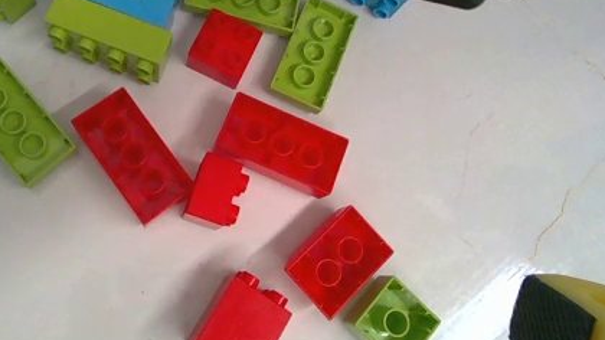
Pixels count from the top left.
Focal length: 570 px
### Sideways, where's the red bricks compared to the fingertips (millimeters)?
27 right

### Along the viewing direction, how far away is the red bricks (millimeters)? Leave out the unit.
291

